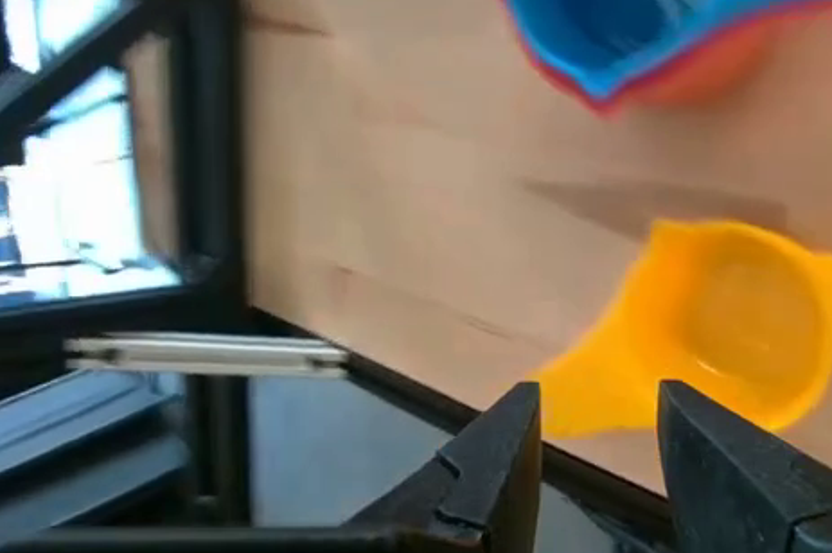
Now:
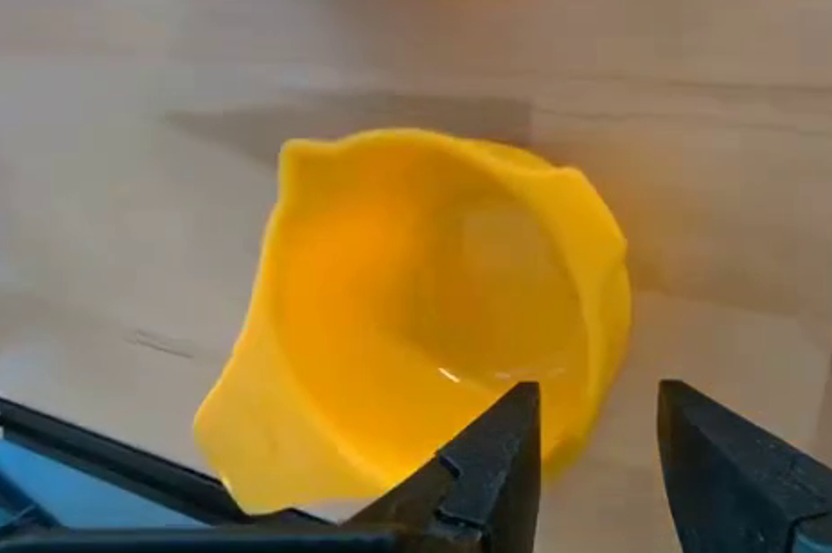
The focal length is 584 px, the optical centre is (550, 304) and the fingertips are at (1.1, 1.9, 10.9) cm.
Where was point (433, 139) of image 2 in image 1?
[747, 229]
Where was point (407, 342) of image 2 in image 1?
[684, 342]
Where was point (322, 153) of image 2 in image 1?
[682, 231]
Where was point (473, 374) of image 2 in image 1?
[720, 367]
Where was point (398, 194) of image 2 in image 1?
[701, 253]
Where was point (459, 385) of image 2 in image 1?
[713, 373]
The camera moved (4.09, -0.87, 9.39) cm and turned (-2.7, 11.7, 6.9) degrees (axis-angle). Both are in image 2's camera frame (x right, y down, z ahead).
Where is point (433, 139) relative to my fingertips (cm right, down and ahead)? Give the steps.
In image 1: (747, 229)
Lens distortion: small
Corrected for the turn = (747, 229) rotated by (2.7, -11.7, -6.9) degrees = (611, 189)
Parallax in x = 611 - 433 = 178 px
Pixels from centre = 611 - 550 = 61 px
Depth = (focal length * move right - pixels from centre * move ahead) / parallax = (584 * 4.09 - 61 * 9.39) / 178 = (2388.56 - 572.79) / 178 = 1815.77 / 178 = 10.2 cm
Right of the camera = (x - centre x) * depth / focal length = (433 - 550) * 10.2 / 584 = -2.0 cm
Down from the camera = (y - centre y) * depth / focal length = (139 - 304) * 10.2 / 584 = -2.9 cm
Offset = (right, down, depth) - fingertips = (-2.0, -2.9, 10.2) - (1.1, 1.9, 10.9) = (-3.1, -4.8, -0.7) cm
If I closed now, would that point be between the fingertips? no
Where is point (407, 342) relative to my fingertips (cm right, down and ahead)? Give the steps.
In image 1: (684, 342)
Lens distortion: small
Corrected for the turn = (684, 342) rotated by (2.7, -11.7, -6.9) degrees = (564, 305)
Parallax in x = 564 - 407 = 157 px
Pixels from centre = 564 - 550 = 14 px
Depth = (focal length * move right - pixels from centre * move ahead) / parallax = (584 * 4.09 - 14 * 9.39) / 157 = (2388.56 - 131.46) / 157 = 2257.1 / 157 = 14.4 cm
Right of the camera = (x - centre x) * depth / focal length = (407 - 550) * 14.4 / 584 = -3.5 cm
Down from the camera = (y - centre y) * depth / focal length = (342 - 304) * 14.4 / 584 = 0.9 cm
Offset = (right, down, depth) - fingertips = (-3.5, 0.9, 14.4) - (1.1, 1.9, 10.9) = (-4.6, -1.0, 3.5) cm
If I closed now, would that point be between the fingertips? no
